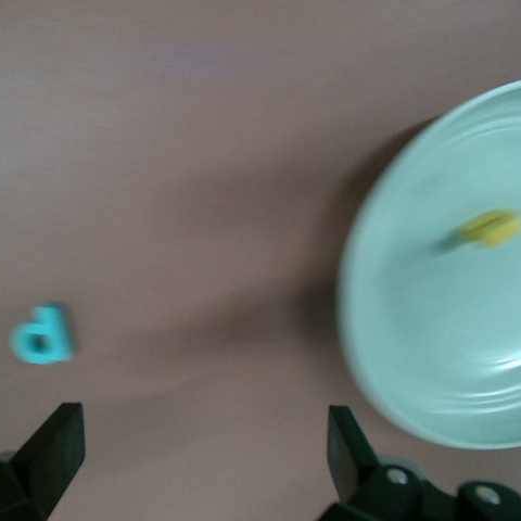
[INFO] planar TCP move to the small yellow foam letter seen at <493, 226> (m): 0.141 to the right; 0.072 up
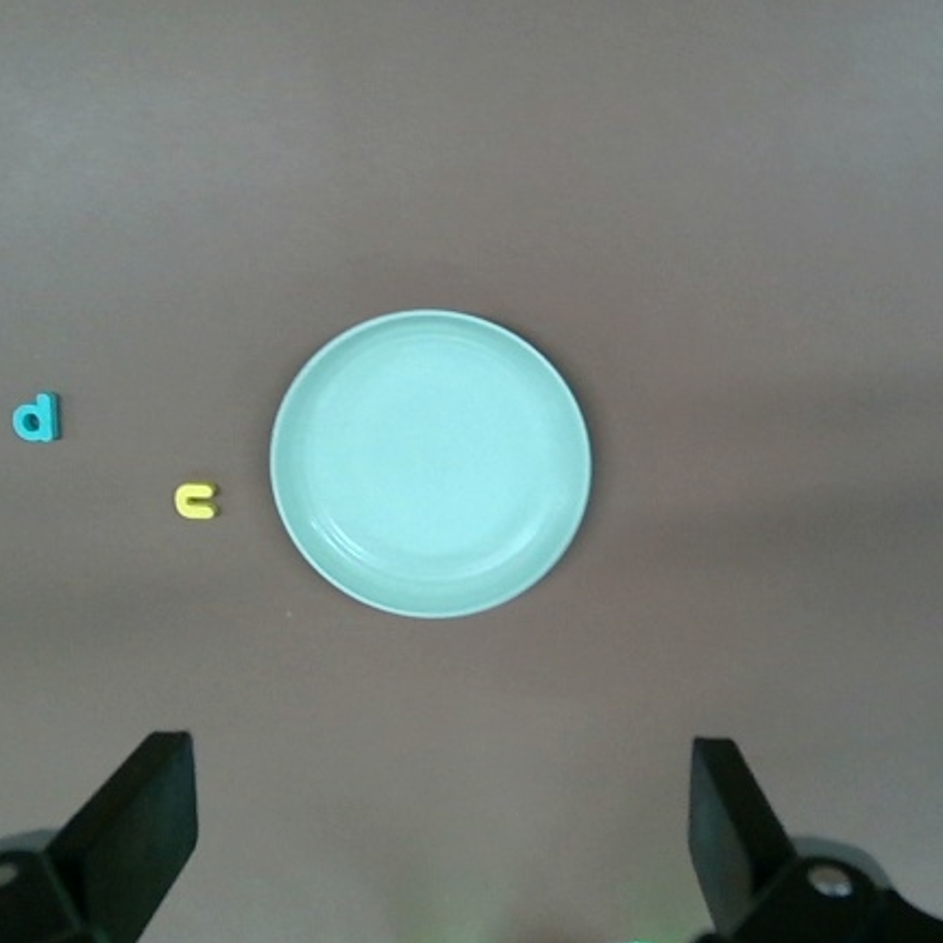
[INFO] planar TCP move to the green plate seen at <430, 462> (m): 0.035 to the left; 0.007 up
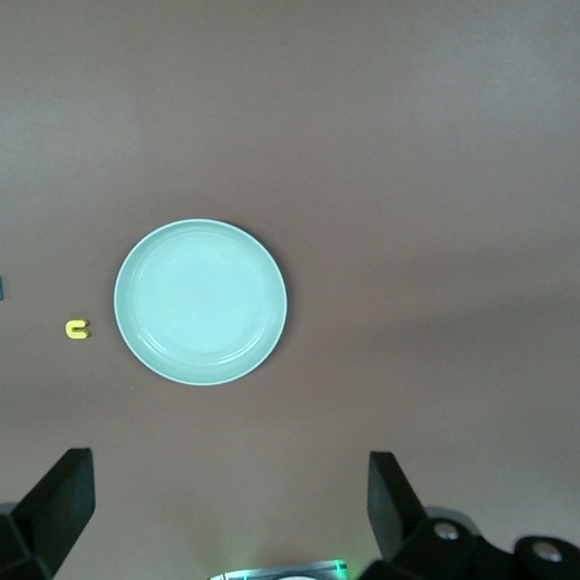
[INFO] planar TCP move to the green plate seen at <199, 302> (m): 0.065 to the left; 0.001 up
